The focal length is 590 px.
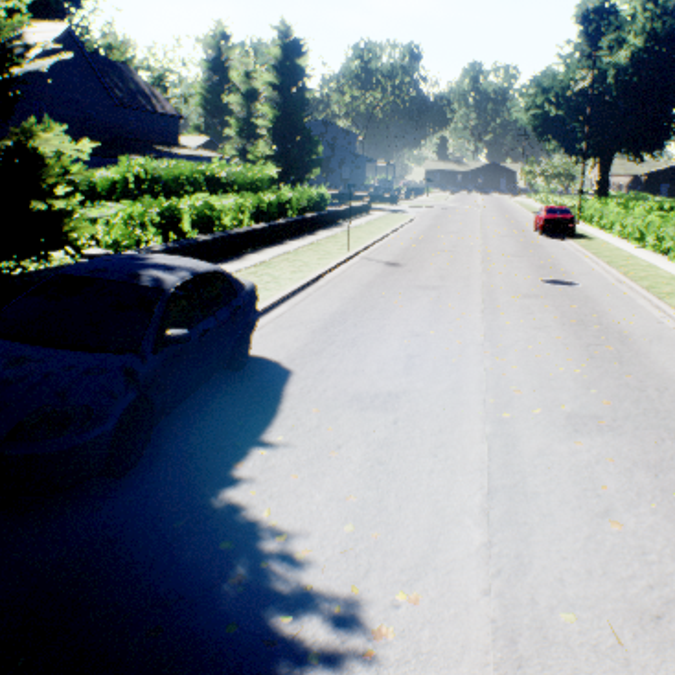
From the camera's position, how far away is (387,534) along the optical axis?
505 cm

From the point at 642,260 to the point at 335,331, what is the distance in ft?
54.1

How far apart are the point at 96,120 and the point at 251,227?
1155 inches

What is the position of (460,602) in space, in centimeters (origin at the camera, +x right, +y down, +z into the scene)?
(88, 181, 430)

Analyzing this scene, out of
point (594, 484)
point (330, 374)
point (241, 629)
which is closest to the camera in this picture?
point (241, 629)

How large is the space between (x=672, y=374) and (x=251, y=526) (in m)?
7.24

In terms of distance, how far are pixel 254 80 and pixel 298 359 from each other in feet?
225

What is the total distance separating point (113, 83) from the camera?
46.9 metres

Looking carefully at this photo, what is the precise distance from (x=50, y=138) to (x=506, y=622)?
11.2 meters

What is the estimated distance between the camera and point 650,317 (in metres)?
12.9

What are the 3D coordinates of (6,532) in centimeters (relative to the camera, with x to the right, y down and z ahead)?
(-252, 146, 515)

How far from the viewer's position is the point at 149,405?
6.33m

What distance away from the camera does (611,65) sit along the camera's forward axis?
47311 millimetres

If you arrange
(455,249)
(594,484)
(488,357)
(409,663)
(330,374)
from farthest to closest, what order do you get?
1. (455,249)
2. (488,357)
3. (330,374)
4. (594,484)
5. (409,663)

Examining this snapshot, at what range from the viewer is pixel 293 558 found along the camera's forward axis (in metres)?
4.78

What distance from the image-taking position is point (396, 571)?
462cm

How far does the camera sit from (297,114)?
5253 centimetres

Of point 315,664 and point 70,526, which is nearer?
point 315,664

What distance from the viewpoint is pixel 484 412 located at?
7.43 m

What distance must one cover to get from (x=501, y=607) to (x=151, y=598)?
2.37 m

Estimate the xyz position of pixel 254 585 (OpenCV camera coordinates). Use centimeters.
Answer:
(-54, 170, 450)

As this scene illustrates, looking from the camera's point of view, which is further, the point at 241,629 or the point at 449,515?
the point at 449,515

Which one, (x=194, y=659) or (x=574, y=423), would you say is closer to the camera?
(x=194, y=659)
